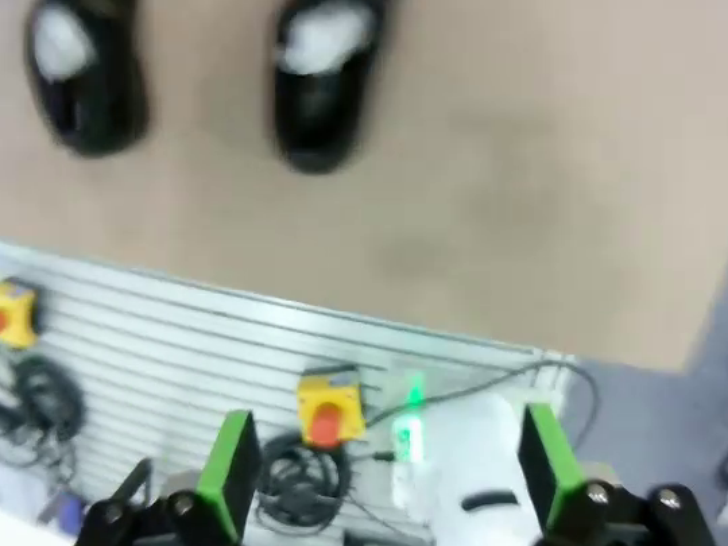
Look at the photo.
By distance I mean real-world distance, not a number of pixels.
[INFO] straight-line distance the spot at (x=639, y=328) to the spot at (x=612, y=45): 27.3 centimeters
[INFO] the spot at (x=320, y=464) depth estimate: 64.3 centimeters
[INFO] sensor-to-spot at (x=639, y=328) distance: 43.4 centimeters
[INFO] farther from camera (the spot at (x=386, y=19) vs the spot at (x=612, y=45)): the spot at (x=612, y=45)
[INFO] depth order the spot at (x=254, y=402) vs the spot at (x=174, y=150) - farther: the spot at (x=254, y=402)
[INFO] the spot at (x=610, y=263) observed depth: 41.5 centimeters
